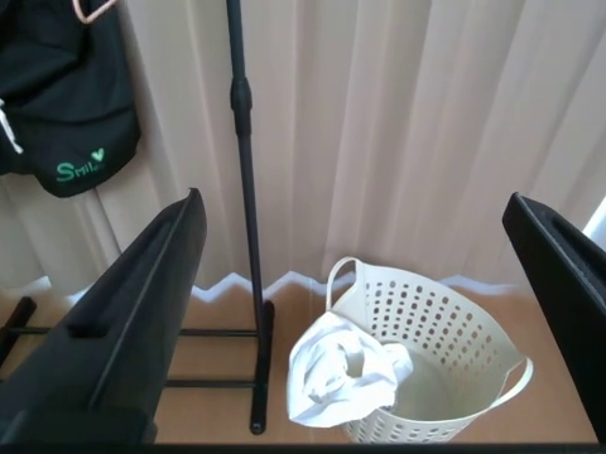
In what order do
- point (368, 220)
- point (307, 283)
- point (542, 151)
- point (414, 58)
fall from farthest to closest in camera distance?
1. point (307, 283)
2. point (368, 220)
3. point (542, 151)
4. point (414, 58)

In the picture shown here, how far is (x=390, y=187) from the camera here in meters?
1.138

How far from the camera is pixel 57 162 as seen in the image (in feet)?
2.451

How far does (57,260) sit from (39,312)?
20.1 cm

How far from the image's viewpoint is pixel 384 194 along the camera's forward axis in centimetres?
116.3

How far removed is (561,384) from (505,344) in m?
0.475

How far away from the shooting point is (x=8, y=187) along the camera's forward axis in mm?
1081

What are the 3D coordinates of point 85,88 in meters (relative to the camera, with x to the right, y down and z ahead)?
(-0.368, -0.234, 0.715)

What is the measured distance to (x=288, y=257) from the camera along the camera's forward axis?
1.377 meters

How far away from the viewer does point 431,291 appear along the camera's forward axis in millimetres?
1063

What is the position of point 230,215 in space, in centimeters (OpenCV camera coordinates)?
(-21.4, -3.5, 124.0)

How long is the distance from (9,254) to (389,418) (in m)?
1.220

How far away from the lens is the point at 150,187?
1.157m

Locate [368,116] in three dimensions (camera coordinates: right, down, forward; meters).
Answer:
(0.159, -0.268, 0.998)

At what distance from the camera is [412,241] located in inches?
51.24

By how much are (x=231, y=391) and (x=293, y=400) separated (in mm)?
363

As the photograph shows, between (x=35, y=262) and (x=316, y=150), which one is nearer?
(x=316, y=150)

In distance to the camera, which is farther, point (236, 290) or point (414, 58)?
point (236, 290)

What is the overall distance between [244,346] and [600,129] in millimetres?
1145

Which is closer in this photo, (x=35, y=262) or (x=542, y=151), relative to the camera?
(x=542, y=151)

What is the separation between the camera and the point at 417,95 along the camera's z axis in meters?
0.942

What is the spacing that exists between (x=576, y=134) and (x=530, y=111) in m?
0.156

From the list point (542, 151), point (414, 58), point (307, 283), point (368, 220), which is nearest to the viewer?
point (414, 58)
